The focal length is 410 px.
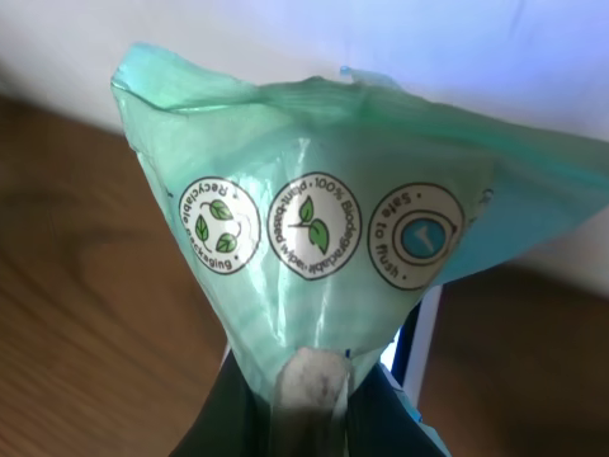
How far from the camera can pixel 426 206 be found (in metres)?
0.067

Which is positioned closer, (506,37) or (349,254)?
(349,254)

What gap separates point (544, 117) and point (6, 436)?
0.326 meters

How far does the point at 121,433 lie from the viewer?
0.229m

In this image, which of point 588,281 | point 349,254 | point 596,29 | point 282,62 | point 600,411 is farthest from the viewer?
point 588,281

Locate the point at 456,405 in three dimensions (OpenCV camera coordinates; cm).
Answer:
(8.4, 9.9, 23.3)

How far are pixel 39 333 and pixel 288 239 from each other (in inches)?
10.35

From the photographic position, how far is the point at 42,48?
0.288 metres

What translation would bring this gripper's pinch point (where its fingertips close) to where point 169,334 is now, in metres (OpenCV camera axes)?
(-0.080, 0.032, 0.158)

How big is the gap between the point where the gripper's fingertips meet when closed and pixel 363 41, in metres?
0.148

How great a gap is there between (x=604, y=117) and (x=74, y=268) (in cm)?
30.8

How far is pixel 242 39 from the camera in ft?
0.680

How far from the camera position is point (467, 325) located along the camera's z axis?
0.255 m

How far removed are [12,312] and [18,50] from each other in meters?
0.198

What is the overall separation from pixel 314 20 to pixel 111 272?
0.205m

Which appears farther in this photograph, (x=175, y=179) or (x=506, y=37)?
(x=506, y=37)

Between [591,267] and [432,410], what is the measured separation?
0.131m

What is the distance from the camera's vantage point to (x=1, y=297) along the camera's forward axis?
26.9cm

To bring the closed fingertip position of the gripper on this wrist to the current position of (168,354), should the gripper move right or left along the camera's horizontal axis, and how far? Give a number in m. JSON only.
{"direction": "left", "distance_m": 0.079}

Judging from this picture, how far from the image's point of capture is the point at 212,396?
0.219 ft

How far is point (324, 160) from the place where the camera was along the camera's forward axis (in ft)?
0.213

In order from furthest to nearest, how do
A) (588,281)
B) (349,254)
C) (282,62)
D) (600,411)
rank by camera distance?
(588,281)
(600,411)
(282,62)
(349,254)

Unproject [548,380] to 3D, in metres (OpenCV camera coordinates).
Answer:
(0.139, 0.086, 0.239)

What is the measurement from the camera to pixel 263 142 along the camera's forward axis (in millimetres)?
69

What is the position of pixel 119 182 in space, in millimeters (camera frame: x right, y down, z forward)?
(-142, -36, 309)

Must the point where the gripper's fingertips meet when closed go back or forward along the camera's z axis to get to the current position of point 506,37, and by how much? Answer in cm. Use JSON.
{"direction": "forward", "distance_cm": 6.3}

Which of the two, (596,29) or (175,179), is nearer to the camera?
(175,179)
